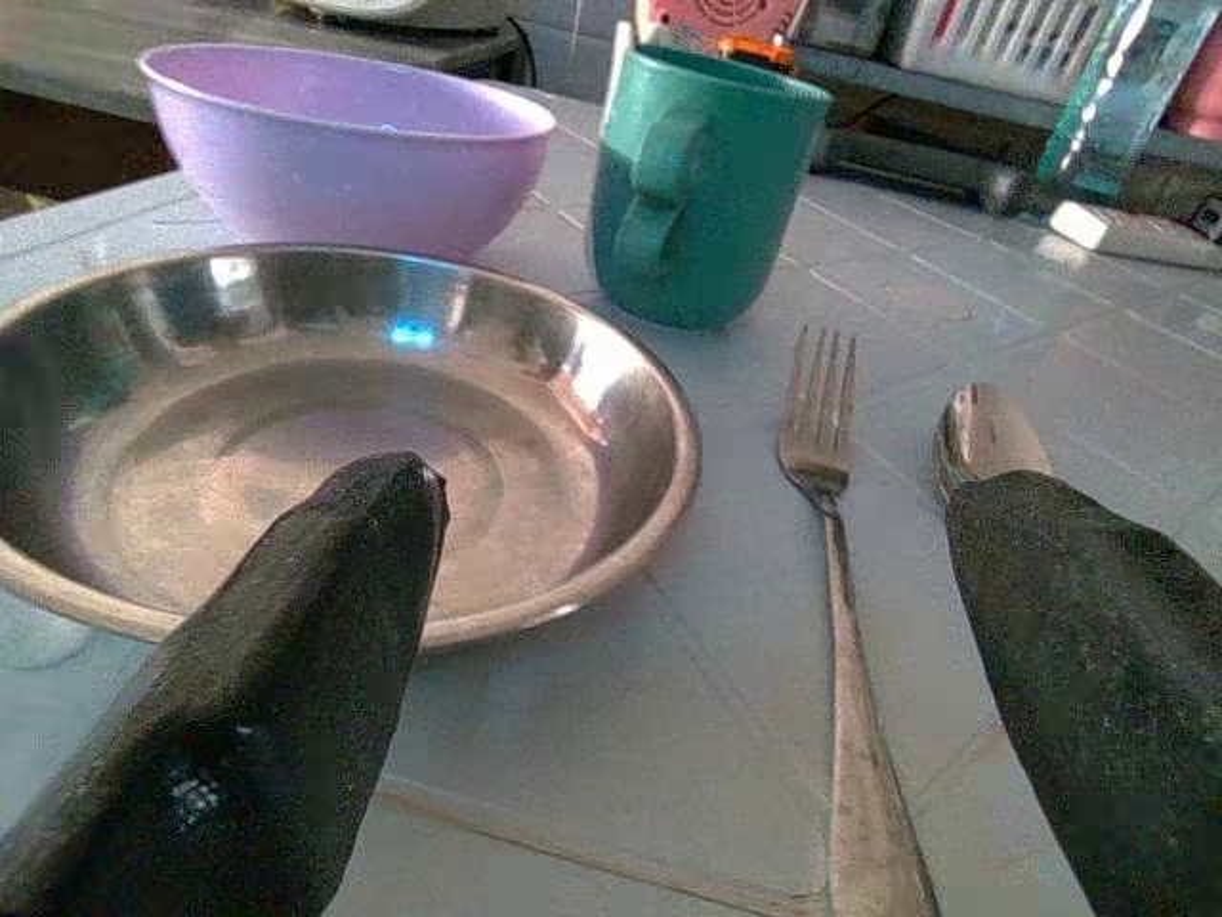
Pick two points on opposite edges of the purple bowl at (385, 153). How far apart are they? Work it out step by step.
Real size ≈ 12.1 cm
Opposite edges: (165, 137), (542, 165)
Apparent size = sqrt((542 - 165)^2 + (165 - 137)^2) = 378 px
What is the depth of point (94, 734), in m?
0.056
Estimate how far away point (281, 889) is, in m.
0.061
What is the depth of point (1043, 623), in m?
0.079
